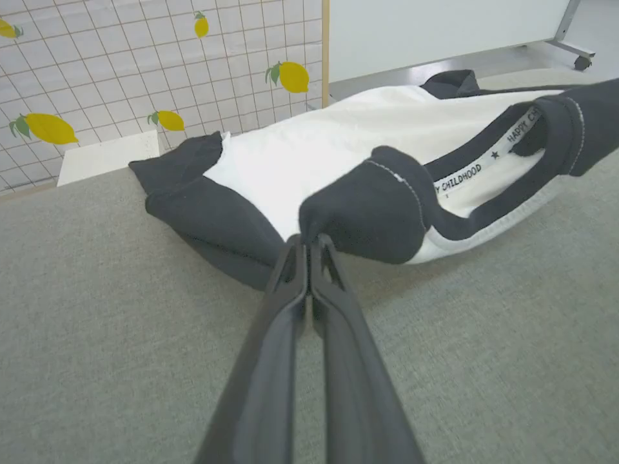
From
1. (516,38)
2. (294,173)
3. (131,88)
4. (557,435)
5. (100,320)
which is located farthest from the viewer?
(516,38)

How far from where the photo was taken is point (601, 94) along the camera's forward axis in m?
0.184

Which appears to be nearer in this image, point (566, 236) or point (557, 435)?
point (557, 435)

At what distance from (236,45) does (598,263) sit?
2.556ft

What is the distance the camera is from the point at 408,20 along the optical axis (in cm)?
102.2

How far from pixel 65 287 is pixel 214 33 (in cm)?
67.1

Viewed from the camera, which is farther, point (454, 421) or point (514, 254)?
point (514, 254)

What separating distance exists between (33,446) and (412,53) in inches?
52.12

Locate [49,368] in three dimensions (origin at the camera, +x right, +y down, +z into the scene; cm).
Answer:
(-16.8, 8.9, 19.7)

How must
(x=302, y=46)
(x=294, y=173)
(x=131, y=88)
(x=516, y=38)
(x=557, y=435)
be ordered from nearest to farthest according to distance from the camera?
(x=557, y=435), (x=294, y=173), (x=131, y=88), (x=302, y=46), (x=516, y=38)

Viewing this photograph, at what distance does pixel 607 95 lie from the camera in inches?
7.23

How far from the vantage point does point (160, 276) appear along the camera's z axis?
24.1 centimetres

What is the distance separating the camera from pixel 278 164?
316mm

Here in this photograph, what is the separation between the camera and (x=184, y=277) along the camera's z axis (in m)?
0.240

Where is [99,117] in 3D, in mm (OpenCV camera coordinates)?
(-502, -274, 722)

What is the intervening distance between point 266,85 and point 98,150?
45.2 centimetres

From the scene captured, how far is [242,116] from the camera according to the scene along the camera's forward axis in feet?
2.835

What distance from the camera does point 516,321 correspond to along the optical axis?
216 millimetres

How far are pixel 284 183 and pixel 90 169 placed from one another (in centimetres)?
62.9

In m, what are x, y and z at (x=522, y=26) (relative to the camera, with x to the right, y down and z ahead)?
(0.844, -0.814, 1.222)

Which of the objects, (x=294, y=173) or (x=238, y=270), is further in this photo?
(x=294, y=173)

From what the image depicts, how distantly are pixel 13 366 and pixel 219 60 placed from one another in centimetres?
73.7

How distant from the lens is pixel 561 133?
0.184m
